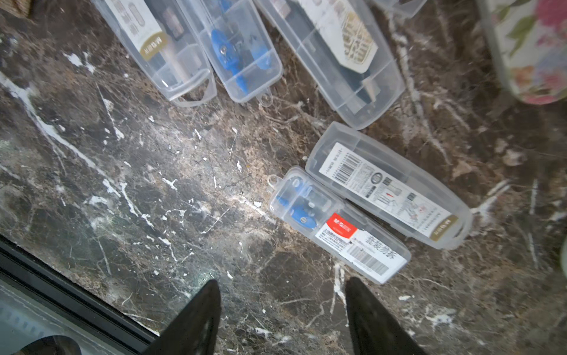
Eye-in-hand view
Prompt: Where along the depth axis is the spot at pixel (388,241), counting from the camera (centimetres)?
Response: Approximately 16.5 centimetres.

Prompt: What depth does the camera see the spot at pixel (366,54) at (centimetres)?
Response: Approximately 12.3 centimetres.

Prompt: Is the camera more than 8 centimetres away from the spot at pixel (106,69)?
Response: Yes.

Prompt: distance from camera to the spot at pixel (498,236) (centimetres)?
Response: Approximately 17.4 centimetres.

